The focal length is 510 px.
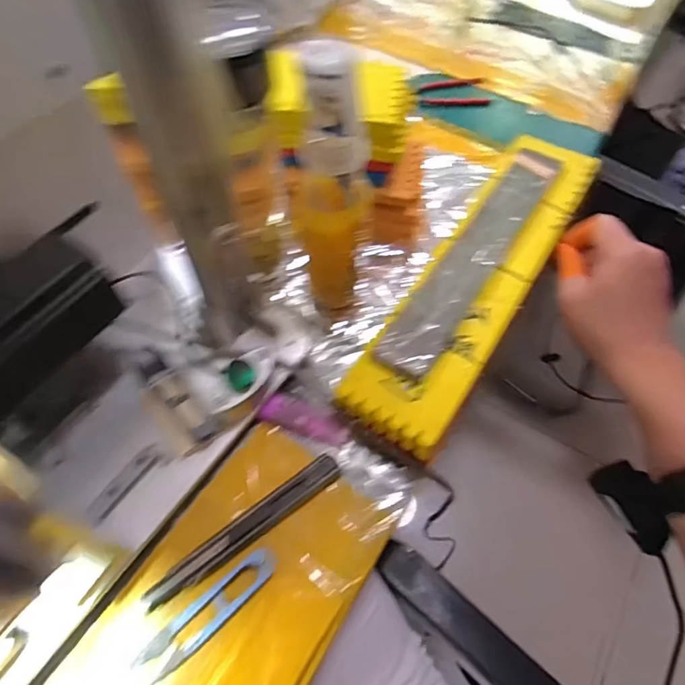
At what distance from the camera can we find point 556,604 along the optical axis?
118.9 centimetres

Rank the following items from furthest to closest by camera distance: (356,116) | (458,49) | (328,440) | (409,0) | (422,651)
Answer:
(409,0), (458,49), (422,651), (328,440), (356,116)

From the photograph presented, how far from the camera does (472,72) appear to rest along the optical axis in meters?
0.653

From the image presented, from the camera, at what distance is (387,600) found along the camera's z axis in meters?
0.475

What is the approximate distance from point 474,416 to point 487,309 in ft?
3.234

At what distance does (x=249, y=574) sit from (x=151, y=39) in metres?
0.296

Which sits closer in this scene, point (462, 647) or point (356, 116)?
point (356, 116)

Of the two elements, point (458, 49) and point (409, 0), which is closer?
point (458, 49)

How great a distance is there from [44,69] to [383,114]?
23.9cm

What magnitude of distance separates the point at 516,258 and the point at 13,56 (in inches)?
14.53

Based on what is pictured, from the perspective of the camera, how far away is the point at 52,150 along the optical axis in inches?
13.11

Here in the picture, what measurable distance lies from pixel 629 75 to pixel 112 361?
69.5 centimetres

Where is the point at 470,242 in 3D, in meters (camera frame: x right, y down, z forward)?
(0.109, -0.085, 0.428)

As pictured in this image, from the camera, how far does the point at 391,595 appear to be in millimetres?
479

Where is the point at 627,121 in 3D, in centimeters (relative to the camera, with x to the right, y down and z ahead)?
(56.9, -44.1, 100.9)

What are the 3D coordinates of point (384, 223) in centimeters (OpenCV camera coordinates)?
(4.1, -11.5, 48.8)

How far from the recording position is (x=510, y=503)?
1.285 metres

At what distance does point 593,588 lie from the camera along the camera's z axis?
3.851 feet

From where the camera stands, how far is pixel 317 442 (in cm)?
37.5

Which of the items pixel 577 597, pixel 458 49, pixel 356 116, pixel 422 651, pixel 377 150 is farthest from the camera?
pixel 577 597

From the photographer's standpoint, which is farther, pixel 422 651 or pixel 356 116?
pixel 422 651

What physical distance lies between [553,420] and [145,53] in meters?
1.275

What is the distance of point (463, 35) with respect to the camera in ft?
2.249
